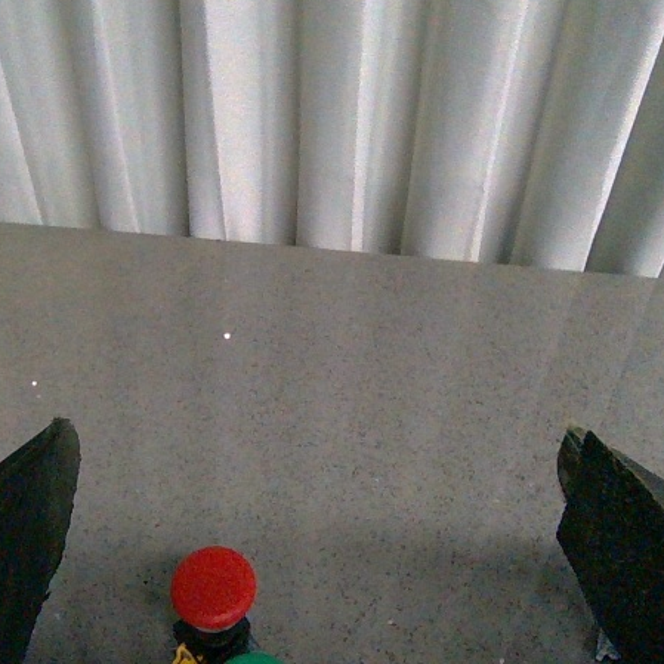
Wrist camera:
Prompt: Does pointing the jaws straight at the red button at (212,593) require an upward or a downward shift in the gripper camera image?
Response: down

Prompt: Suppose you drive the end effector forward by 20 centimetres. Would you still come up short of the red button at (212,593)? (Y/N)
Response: N

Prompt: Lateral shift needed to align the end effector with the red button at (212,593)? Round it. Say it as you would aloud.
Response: left by three centimetres

